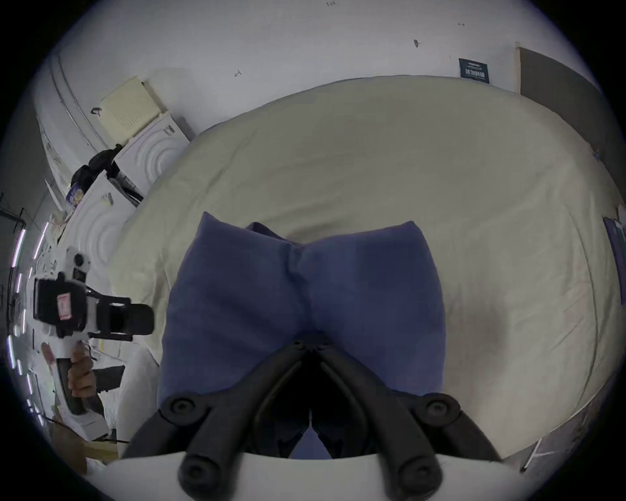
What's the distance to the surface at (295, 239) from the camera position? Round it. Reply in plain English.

Around 18 cm.

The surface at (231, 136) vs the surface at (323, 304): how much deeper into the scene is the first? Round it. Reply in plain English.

Just about 42 cm.

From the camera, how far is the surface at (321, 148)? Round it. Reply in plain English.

Looks like 26 cm.

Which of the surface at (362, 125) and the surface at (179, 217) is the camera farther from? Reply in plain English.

It would be the surface at (179, 217).

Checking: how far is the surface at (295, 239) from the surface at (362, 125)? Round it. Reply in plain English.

About 25 cm apart.

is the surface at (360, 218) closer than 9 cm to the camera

no

